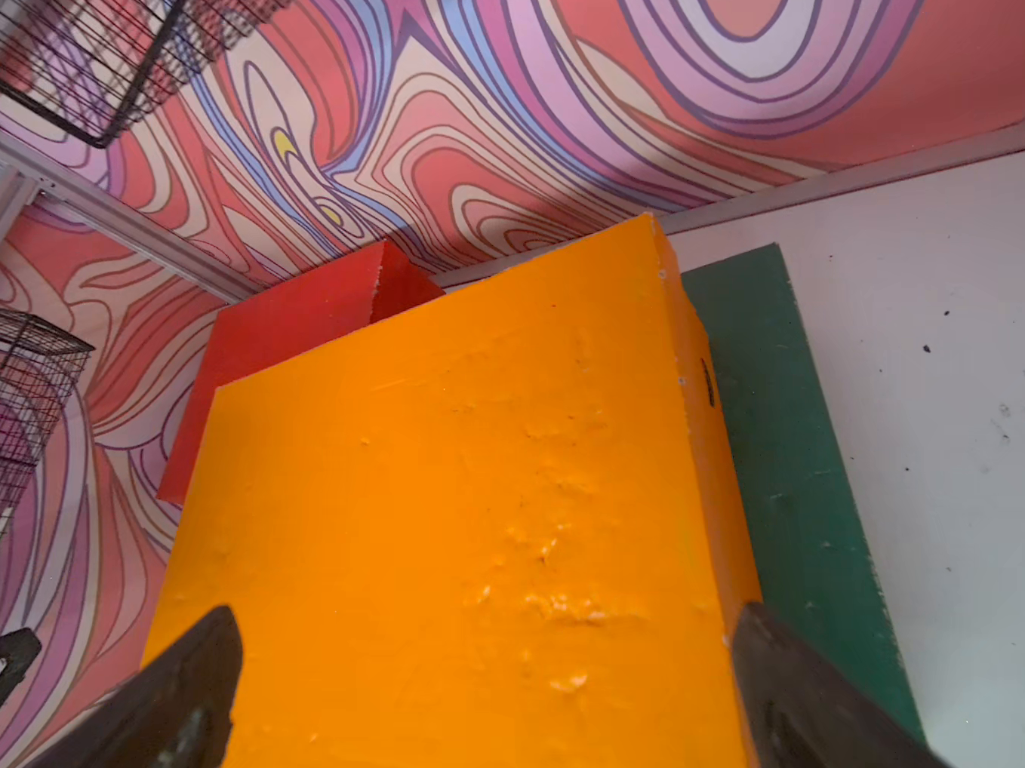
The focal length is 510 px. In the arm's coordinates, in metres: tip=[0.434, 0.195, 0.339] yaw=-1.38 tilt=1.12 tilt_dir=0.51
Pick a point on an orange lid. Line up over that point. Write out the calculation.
Orange lid: pixel (457, 557)
Spot straight below the gripper: (646, 656)
Offset right in the image ≈ -0.075 m
Offset up in the image ≈ 0.034 m
Image right, in the arm's axes = (cos(yaw), sin(yaw)) = (cos(-1.38), sin(-1.38)) = (0.190, -0.982)
Image up, in the arm's axes = (-sin(yaw), cos(yaw)) = (0.982, 0.190)
Move = offset right × image right + offset up × image up = -0.075 × (0.190, -0.982) + 0.034 × (0.982, 0.190) = (0.019, 0.080) m
New position = tip + move = (0.434, 0.195) + (0.019, 0.080) = (0.453, 0.275) m
Length of the move = √(0.019² + 0.080²) = 0.082 m
Lined up before moving (within 0.02 m)? 0.082 ≥ 0.02, so no
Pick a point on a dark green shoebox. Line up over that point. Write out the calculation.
Dark green shoebox: pixel (786, 439)
Spot straight below the gripper: (646, 656)
Offset right in the image ≈ 0.053 m
Offset up in the image ≈ 0.096 m
Image right, in the arm's axes = (cos(yaw), sin(yaw)) = (cos(-1.38), sin(-1.38)) = (0.190, -0.982)
Image up, in the arm's axes = (-sin(yaw), cos(yaw)) = (0.982, 0.190)
Move = offset right × image right + offset up × image up = 0.053 × (0.190, -0.982) + 0.096 × (0.982, 0.190) = (0.104, -0.034) m
New position = tip + move = (0.434, 0.195) + (0.104, -0.034) = (0.538, 0.161) m
Length of the move = √(0.104² + (-0.034)²) = 0.109 m
Lined up before moving (within 0.02 m)? 0.109 ≥ 0.02, so no
